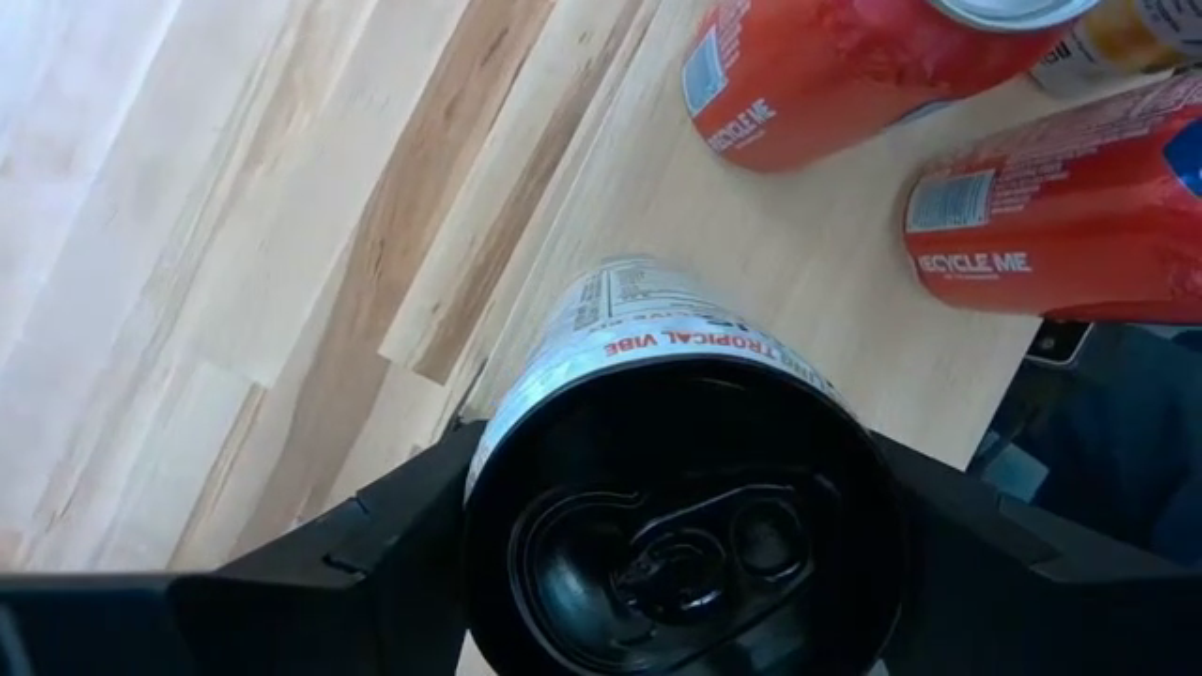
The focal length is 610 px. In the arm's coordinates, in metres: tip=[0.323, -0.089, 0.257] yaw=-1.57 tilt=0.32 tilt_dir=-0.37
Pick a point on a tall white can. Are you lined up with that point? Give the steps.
Tall white can: at (648, 327)
Where the gripper would land: (661, 449)
Offset right in the image ≈ -0.006 m
Offset up in the image ≈ 0.022 m
Image right, in the arm's axes = (cos(yaw), sin(yaw)) = (cos(-1.57), sin(-1.57)) = (0.001, -1.000)
Image up, in the arm's axes = (-sin(yaw), cos(yaw)) = (1.000, 0.001)
Move = offset right × image right + offset up × image up = -0.006 × (0.001, -1.000) + 0.022 × (1.000, 0.001) = (0.022, 0.006) m
New position = tip + move = (0.323, -0.089) + (0.022, 0.006) = (0.345, -0.083) m
Length of the move = √(0.022² + 0.006²) = 0.023 m
Lined up (within 0.02 m)? 0.023 ≥ 0.02, so no
